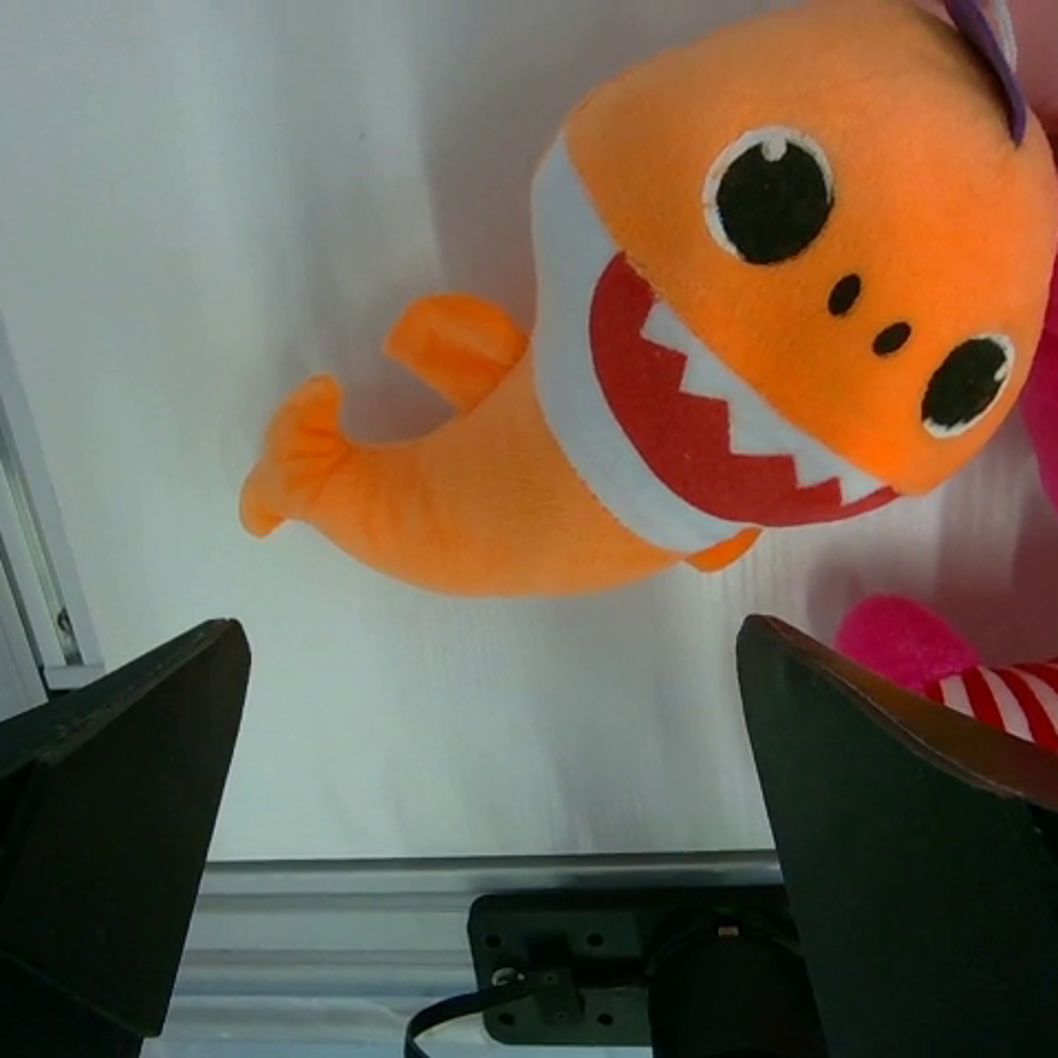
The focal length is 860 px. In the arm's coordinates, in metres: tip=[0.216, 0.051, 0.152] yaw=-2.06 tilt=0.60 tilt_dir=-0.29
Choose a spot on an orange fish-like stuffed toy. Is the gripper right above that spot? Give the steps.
Orange fish-like stuffed toy: at (796, 214)
Where the gripper would land: (532, 520)
Error right in the picture ~ 0.053 m
Error up in the picture ~ 0.071 m
Picture right, in the arm's axes = (cos(yaw), sin(yaw)) = (cos(-2.06), sin(-2.06)) = (-0.470, -0.883)
Picture up, in the arm's axes = (-sin(yaw), cos(yaw)) = (0.883, -0.470)
Move = error right * picture right + error up * picture up = 0.053 * (-0.470, -0.883) + 0.071 * (0.883, -0.470) = (0.038, -0.080) m
Goal = tip + move = (0.216, 0.051) + (0.038, -0.080) = (0.254, -0.029) m
Distance to move = sqrt(0.038**2 + (-0.080)**2) = 0.089 m
Lined up (within 0.02 m)? 0.089 >= 0.02, so no
